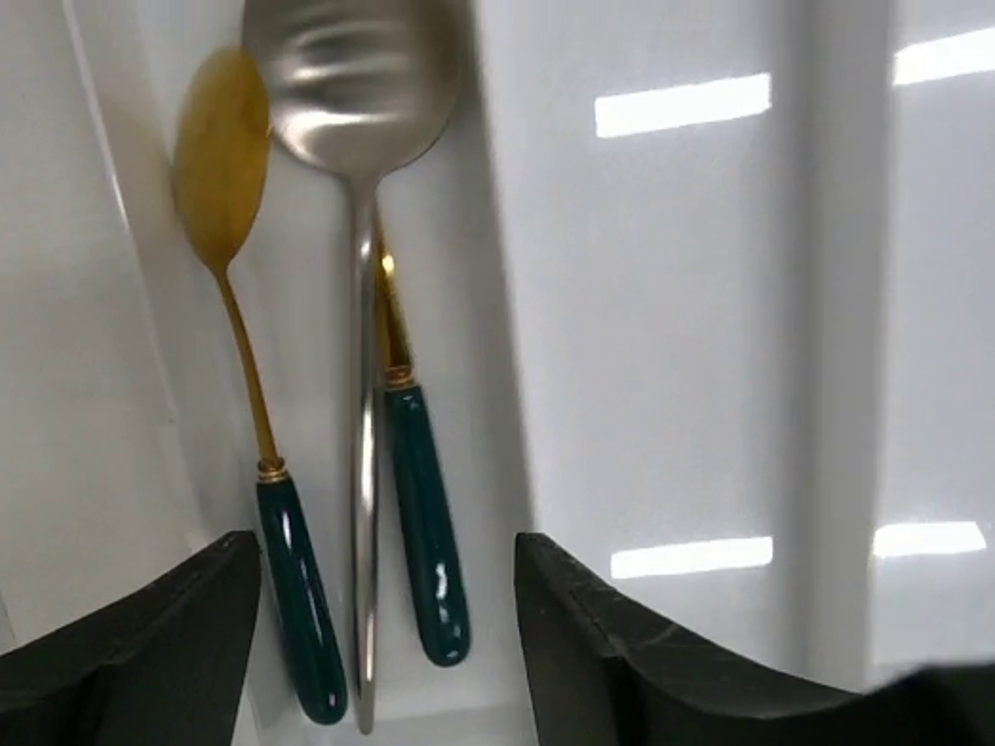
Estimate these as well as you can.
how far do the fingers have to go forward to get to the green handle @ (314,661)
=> That'd be 1.2 centimetres.
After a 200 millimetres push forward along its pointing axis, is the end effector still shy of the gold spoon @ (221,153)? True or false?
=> False
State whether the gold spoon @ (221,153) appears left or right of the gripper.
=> Easy: left.
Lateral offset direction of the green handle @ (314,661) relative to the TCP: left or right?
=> Easy: left.
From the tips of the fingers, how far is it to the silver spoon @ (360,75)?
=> The silver spoon @ (360,75) is 10.8 centimetres away.
